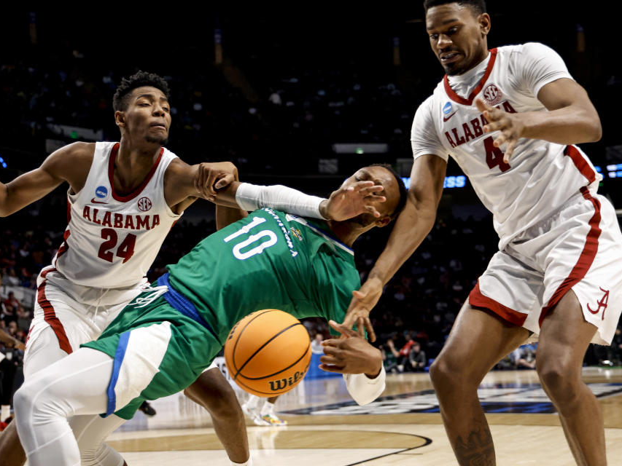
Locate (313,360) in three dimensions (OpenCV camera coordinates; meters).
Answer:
(0.07, 3.16, 18.47)

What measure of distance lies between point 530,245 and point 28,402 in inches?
88.3

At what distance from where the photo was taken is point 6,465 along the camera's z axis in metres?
3.49

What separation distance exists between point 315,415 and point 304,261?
23.6 ft

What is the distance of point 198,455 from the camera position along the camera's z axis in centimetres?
656

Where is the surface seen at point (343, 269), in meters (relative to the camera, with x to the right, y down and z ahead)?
(0.14, 0.16, 3.20)

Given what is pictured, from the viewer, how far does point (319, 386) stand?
1658cm

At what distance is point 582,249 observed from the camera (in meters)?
3.27

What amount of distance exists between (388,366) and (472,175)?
59.2 feet

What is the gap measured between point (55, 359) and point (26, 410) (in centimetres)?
119

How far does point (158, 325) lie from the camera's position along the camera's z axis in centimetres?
294

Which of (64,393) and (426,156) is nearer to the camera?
(64,393)

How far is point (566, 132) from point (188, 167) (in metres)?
2.15

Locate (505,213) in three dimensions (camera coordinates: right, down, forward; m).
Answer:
(0.93, -0.09, 3.58)

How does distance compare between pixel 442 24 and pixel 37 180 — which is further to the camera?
pixel 37 180

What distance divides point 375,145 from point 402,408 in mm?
18948

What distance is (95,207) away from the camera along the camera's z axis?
4.19 m

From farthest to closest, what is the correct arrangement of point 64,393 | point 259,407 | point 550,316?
1. point 259,407
2. point 550,316
3. point 64,393

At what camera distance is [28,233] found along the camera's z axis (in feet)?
69.0

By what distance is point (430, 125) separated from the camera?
152 inches

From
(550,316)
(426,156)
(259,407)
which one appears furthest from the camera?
(259,407)

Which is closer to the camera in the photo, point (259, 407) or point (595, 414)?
point (595, 414)

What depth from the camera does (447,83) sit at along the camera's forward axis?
12.3 ft
